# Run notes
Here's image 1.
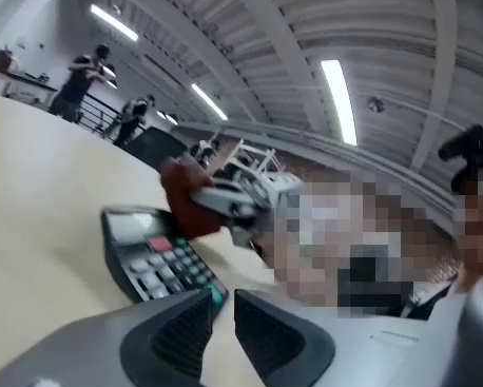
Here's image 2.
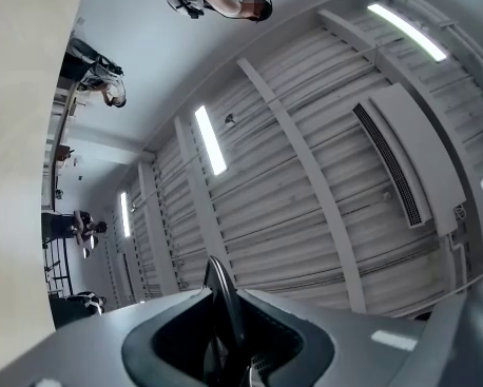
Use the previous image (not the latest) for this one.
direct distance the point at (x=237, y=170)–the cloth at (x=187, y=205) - 8.2 feet
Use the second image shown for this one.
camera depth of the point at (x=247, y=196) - 8.3 feet
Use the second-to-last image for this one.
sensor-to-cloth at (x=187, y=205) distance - 0.8 feet
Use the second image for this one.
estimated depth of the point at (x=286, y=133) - 6.8 feet
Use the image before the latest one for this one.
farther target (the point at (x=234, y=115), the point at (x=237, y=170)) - the point at (x=234, y=115)
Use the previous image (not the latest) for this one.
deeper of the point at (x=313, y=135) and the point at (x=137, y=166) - the point at (x=313, y=135)
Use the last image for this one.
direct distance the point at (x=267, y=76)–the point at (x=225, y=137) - 4.5 feet
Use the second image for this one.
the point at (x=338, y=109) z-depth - 6.6 feet
